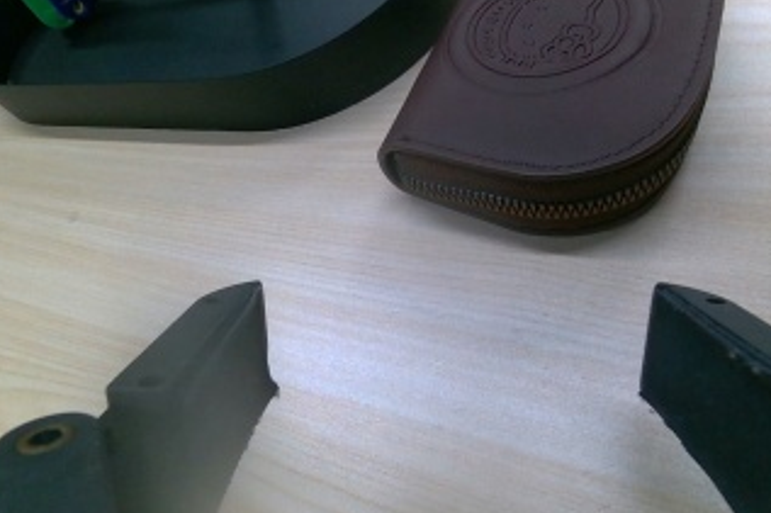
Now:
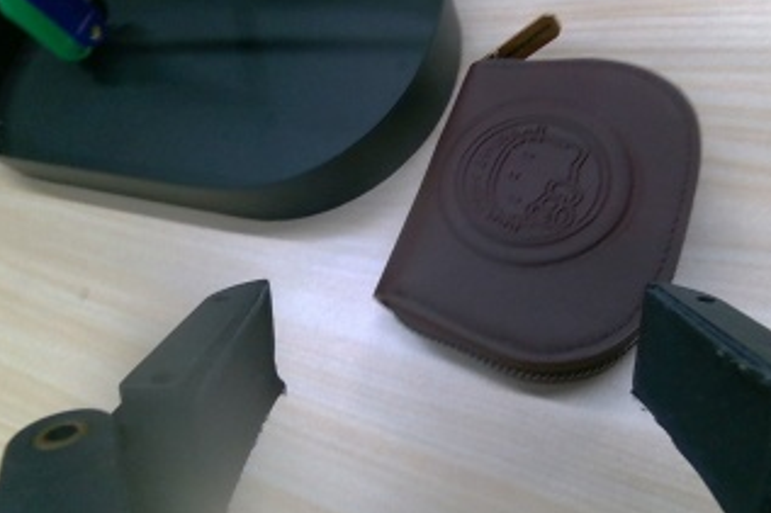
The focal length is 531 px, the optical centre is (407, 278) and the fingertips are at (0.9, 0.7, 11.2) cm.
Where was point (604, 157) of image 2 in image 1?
out of view
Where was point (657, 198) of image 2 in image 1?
[682, 21]
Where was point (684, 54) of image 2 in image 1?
out of view
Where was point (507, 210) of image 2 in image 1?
[520, 52]
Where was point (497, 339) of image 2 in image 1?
[515, 164]
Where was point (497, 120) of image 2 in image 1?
out of view
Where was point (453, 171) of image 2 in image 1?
[463, 30]
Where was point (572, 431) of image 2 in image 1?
[603, 283]
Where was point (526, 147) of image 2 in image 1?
[538, 1]
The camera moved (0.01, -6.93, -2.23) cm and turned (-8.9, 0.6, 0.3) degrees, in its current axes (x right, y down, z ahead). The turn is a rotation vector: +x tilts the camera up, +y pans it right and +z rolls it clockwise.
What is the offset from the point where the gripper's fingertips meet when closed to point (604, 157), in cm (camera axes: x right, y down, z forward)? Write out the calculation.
Match in image 1: out of view, so can't triangulate
Depth: about 16.4 cm
Right of the camera = (x - centre x) * depth / focal length = (604 - 407) * 16.4 / 531 = 6.1 cm
Down from the camera = (y - centre y) * depth / focal length = (157 - 278) * 16.4 / 531 = -3.7 cm
From the fingertips = (right, down, depth) - fingertips = (6.1, -3.7, 16.4) - (0.9, 0.7, 11.2) = (5.2, -4.4, 5.2) cm
If I closed now, would that point be between the fingertips? no
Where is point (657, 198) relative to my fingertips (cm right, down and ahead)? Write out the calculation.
Match in image 1: (682, 21)
Lens distortion: small
With the camera's turn undone = (682, 21) rotated by (8.9, -0.6, -0.3) degrees = (699, -90)
Disparity in y = -90 - 198 = -288 px
Pixels from centre = -90 - 278 = -368 px
Depth = (focal length * move down - pixels from centre * move ahead) / disparity = (531 * (-6.93) - (-368) * (-2.23)) / (-288) = (-3679.83 - 820.64) / (-288) = -4500.47 / (-288) = 15.6 cm
Right of the camera = (x - centre x) * depth / focal length = (657 - 407) * 15.6 / 531 = 7.3 cm
Down from the camera = (y - centre y) * depth / focal length = (198 - 278) * 15.6 / 531 = -2.4 cm
From the fingertips = (right, down, depth) - fingertips = (7.3, -2.4, 15.6) - (0.9, 0.7, 11.2) = (6.4, -3.1, 4.4) cm
If I closed now, would that point be between the fingertips? no
